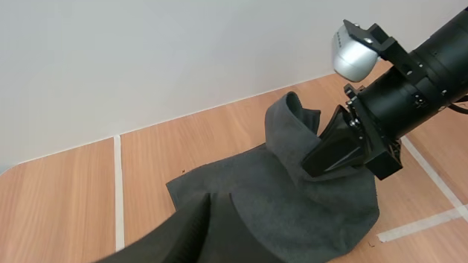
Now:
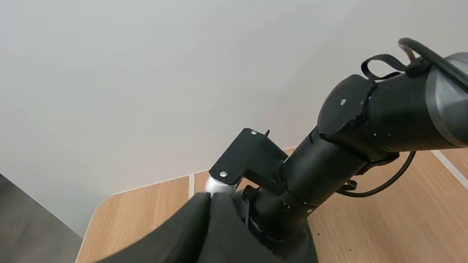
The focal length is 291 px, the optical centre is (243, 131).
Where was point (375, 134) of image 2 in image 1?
moved
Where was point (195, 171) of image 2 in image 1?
[120, 132]
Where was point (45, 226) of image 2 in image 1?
out of view
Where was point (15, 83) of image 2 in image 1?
out of view
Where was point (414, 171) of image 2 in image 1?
hidden
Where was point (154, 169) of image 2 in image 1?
[67, 132]
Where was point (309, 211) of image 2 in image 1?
moved
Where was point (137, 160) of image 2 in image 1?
[42, 122]
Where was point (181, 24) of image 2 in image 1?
out of view
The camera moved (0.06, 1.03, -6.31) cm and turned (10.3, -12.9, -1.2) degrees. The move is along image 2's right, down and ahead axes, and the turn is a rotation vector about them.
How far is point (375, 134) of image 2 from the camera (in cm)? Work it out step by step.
Match in image 1: it moved, so can't triangulate
Depth: about 21.5 cm
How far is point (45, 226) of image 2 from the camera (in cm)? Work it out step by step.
Match in image 1: out of view, so can't triangulate
Depth: about 167.9 cm
